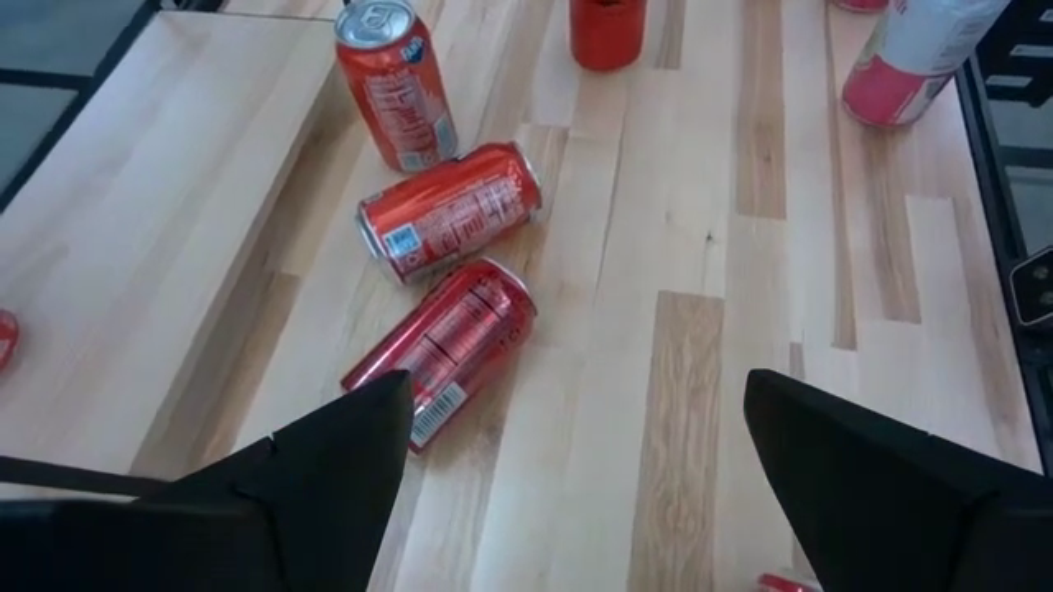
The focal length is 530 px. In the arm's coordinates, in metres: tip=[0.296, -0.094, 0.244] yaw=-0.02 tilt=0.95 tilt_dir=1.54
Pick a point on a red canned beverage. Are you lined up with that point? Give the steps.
Red canned beverage: at (430, 221)
Spot straight below the gripper: (545, 563)
Offset right in the picture ≈ -0.073 m
Offset up in the picture ≈ 0.190 m
Picture right, in the arm's axes = (cos(yaw), sin(yaw)) = (cos(-0.02), sin(-0.02)) = (1.000, -0.020)
Picture up, in the arm's axes = (-sin(yaw), cos(yaw)) = (0.020, 1.000)
Move = offset right × picture right + offset up × picture up = -0.073 × (1.000, -0.020) + 0.190 × (0.020, 1.000) = (-0.069, 0.191) m
Target = tip + move = (0.296, -0.094) + (-0.069, 0.191) = (0.227, 0.097) m
Distance to move = √((-0.069)² + 0.191²) = 0.203 m
Lined up (within 0.02 m)? 0.203 ≥ 0.02, so no
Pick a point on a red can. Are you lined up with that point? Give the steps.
Red can: at (594, 33)
Spot straight below the gripper: (545, 563)
Offset right in the picture ≈ 0.046 m
Offset up in the picture ≈ 0.392 m
Picture right, in the arm's axes = (cos(yaw), sin(yaw)) = (cos(-0.02), sin(-0.02)) = (1.000, -0.020)
Picture up, in the arm's axes = (-sin(yaw), cos(yaw)) = (0.020, 1.000)
Move = offset right × picture right + offset up × picture up = 0.046 × (1.000, -0.020) + 0.392 × (0.020, 1.000) = (0.054, 0.391) m
Target = tip + move = (0.296, -0.094) + (0.054, 0.391) = (0.350, 0.297) m
Distance to move = √(0.054² + 0.391²) = 0.395 m
Lined up (within 0.02 m)? 0.395 ≥ 0.02, so no
